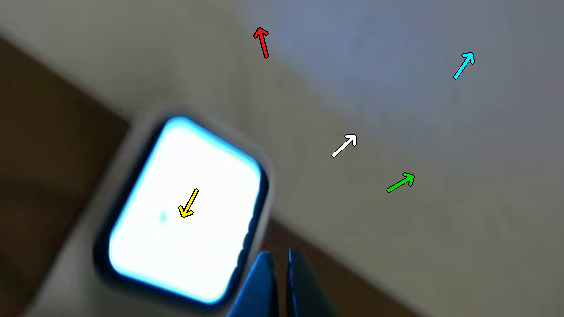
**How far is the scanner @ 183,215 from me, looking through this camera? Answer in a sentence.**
From the lens, the scanner @ 183,215 is about 6.3 inches away.

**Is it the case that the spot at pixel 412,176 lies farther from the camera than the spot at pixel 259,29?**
yes

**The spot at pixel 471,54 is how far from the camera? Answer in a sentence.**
The spot at pixel 471,54 has a depth from the camera of 7.3 inches.

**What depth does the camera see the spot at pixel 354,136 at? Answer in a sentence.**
In camera coordinates, the spot at pixel 354,136 has a depth of 9.3 inches.

